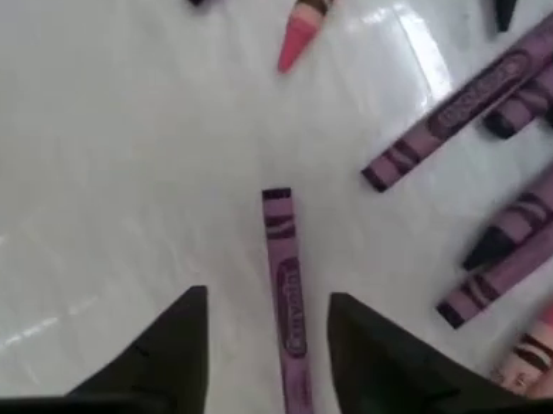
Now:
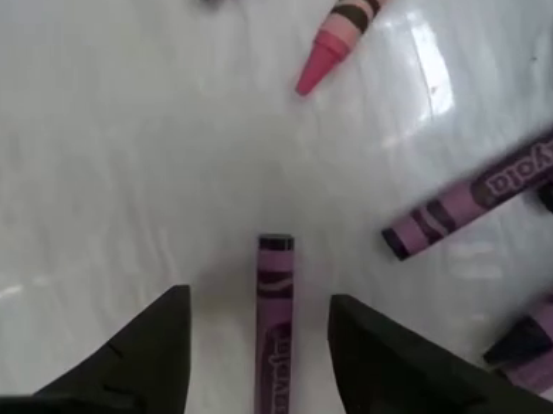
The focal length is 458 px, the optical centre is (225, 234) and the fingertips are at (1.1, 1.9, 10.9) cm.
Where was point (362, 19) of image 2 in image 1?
[321, 4]
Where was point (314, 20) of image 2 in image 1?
[285, 10]
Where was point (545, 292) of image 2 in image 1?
[504, 203]
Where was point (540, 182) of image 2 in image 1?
[483, 112]
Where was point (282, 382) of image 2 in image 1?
[296, 307]
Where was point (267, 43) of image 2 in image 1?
[249, 35]
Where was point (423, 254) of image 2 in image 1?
[398, 184]
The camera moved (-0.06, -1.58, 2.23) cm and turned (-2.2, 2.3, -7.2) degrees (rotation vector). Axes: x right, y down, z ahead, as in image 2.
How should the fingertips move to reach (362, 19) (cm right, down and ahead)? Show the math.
Same point in image 1: (321, 4)
Lens distortion: small
Corrected for the turn = (321, 4) rotated by (2.2, -2.3, 7.2) degrees = (333, -3)
Parallax in x = 333 - 362 = -29 px
Pixels from centre = 333 - 225 = 108 px
Depth = (focal length × move right - pixels from centre × move ahead) / parallax = (458 × (-0.06) - 108 × 2.23) / (-29) = (-27.48 - 240.84) / (-29) = -268.32 / (-29) = 9.3 cm
Right of the camera = (x - centre x) × depth / focal length = (362 - 225) × 9.3 / 458 = 2.8 cm
Down from the camera = (y - centre y) × depth / focal length = (19 - 234) × 9.3 / 458 = -4.4 cm
Offset = (right, down, depth) - fingertips = (2.8, -4.4, 9.3) - (1.1, 1.9, 10.9) = (1.7, -6.3, -1.6) cm
Would closing now pinch that exact spot? no
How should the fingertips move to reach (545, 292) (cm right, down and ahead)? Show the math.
Same point in image 1: (504, 203)
Lens distortion: small
Corrected for the turn = (504, 203) rotated by (2.2, -2.3, 7.2) degrees = (483, 220)
Parallax in y = 220 - 292 = -72 px
Pixels from centre = 220 - 234 = -14 px
Depth = (focal length × move down - pixels from centre × move ahead) / parallax = (458 × (-1.58) - (-14) × 2.23) / (-72) = (-723.64 - (-31.22)) / (-72) = -692.42 / (-72) = 9.6 cm
Right of the camera = (x - centre x) × depth / focal length = (545 - 225) × 9.6 / 458 = 6.7 cm
Down from the camera = (y - centre y) × depth / focal length = (292 - 234) × 9.6 / 458 = 1.2 cm
Offset = (right, down, depth) - fingertips = (6.7, 1.2, 9.6) - (1.1, 1.9, 10.9) = (5.6, -0.7, -1.3) cm
Would closing now pinch that exact spot? no
